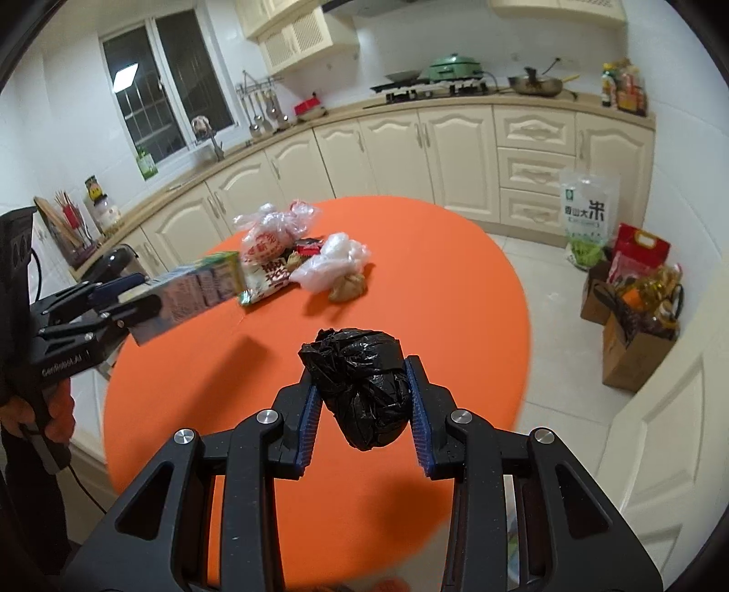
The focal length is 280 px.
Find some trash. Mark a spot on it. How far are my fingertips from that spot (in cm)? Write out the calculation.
Where the fingertips would meet: at (366, 369), depth ≈ 12.9 cm
Trash: at (355, 369), depth ≈ 10.3 cm
Forward = object depth - fingertip depth = 10.3 - 12.9 = -2.6 cm
Right of the fingertips ≈ -0.4 cm
Down from the fingertips ≈ -0.7 cm
Total distance = √(forward² + right² + down²) = √((-2.6)² + (-0.4)² + (-0.7)²) = 2.7 cm
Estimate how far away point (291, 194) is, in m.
1.806
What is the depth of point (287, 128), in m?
1.957
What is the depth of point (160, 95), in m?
1.333
